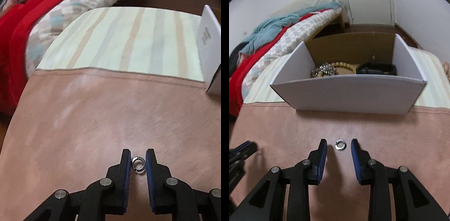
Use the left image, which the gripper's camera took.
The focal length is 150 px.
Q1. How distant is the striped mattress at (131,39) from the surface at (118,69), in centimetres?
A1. 7.0cm.

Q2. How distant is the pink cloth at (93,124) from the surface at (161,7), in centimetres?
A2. 148.9cm.

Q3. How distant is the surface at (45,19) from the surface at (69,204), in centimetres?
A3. 33.7cm.

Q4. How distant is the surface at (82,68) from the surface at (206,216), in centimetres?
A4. 21.1cm.

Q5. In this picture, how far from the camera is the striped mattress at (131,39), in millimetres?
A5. 218mm.

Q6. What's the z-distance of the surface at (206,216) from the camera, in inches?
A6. 1.9in.

